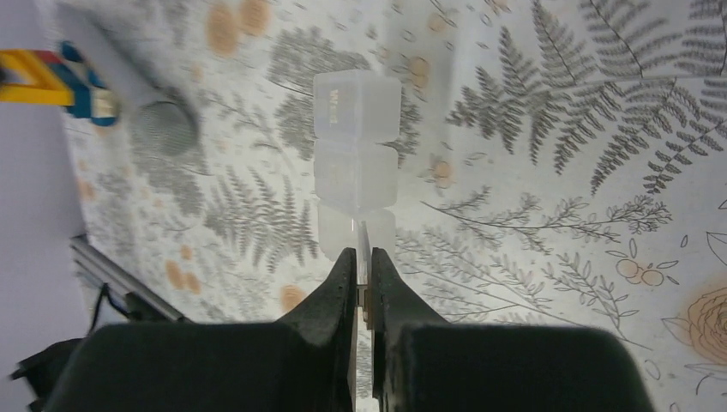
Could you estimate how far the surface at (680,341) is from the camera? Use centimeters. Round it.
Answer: Approximately 17 centimeters.
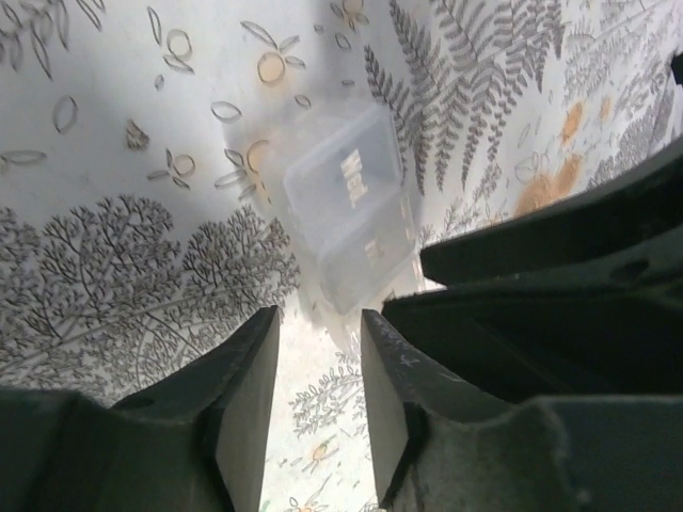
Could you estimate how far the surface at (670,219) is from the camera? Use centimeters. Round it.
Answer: Approximately 15 centimeters.
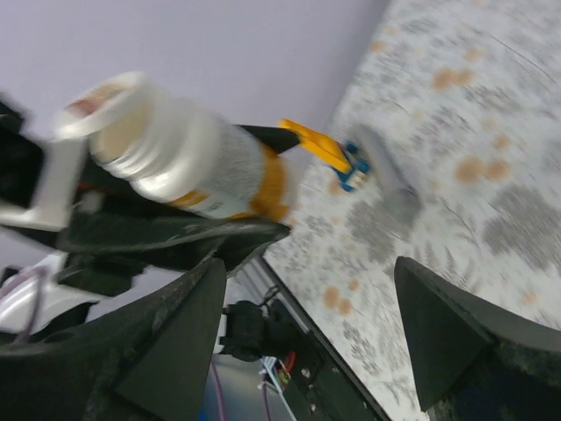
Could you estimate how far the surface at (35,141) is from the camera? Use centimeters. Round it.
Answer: Approximately 23 centimeters.
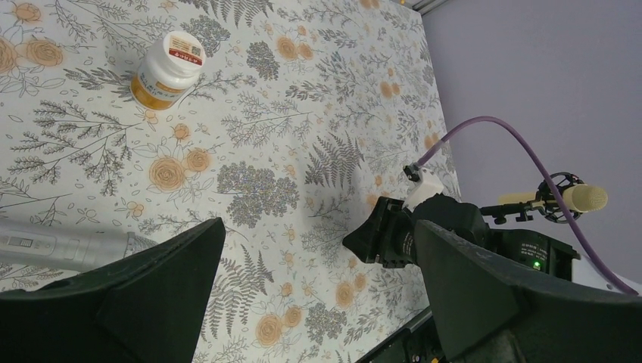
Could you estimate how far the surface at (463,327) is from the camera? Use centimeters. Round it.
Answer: Approximately 10 centimeters.
